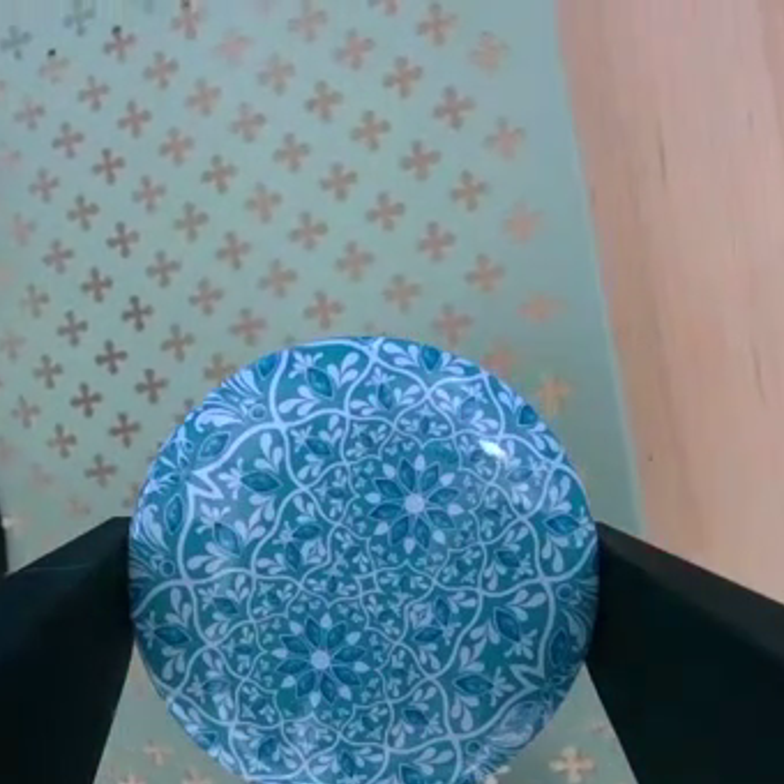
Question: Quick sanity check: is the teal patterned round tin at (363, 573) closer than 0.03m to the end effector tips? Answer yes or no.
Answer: yes

